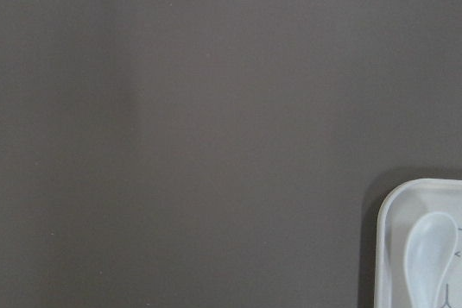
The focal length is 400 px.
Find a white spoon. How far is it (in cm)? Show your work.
Pixel: (432, 239)
Endpoints: (404, 269), (442, 278)
Apparent size = √((442 − 404)² + (278 − 269)²) = 39 px
Physical size ≈ 2.9 cm
Depth = focal length × physical size ÷ apparent size = 400 × 2.9 ÷ 39 = 29.7 cm
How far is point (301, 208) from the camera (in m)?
0.296
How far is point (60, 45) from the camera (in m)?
0.295
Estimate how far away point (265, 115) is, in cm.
29.8
